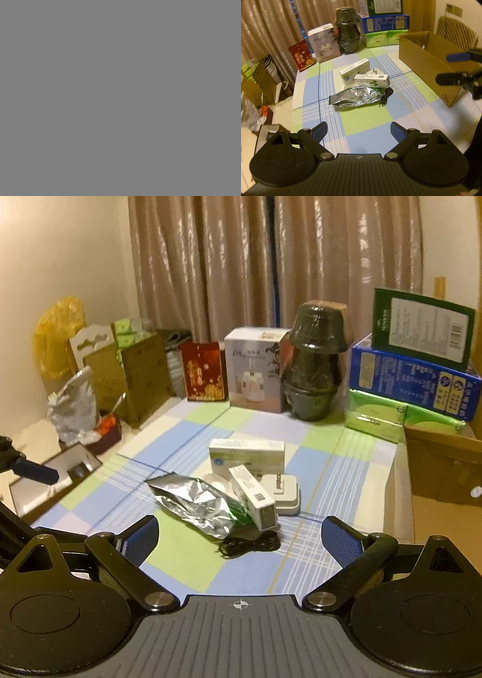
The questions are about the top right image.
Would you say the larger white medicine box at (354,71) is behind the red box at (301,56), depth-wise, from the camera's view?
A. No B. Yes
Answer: A
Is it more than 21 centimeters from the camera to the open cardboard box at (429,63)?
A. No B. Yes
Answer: B
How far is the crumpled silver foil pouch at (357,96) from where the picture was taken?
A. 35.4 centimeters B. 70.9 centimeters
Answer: A
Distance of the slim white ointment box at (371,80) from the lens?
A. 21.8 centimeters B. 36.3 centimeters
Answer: B
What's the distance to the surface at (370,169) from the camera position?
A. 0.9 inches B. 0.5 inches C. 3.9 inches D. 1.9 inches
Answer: D
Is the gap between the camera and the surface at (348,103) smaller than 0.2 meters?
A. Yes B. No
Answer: B
